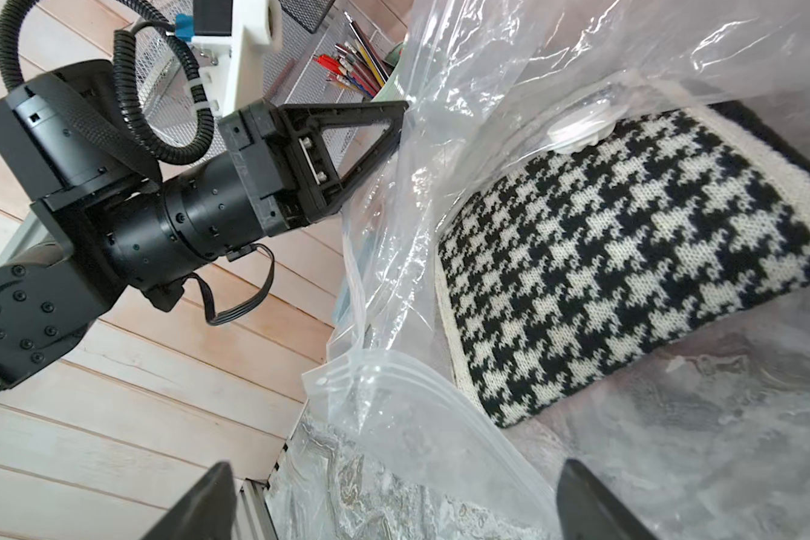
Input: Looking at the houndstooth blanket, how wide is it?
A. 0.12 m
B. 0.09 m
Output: A
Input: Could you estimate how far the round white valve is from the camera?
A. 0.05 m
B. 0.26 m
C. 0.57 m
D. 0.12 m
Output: B
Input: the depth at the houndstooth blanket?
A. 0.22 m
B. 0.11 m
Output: A
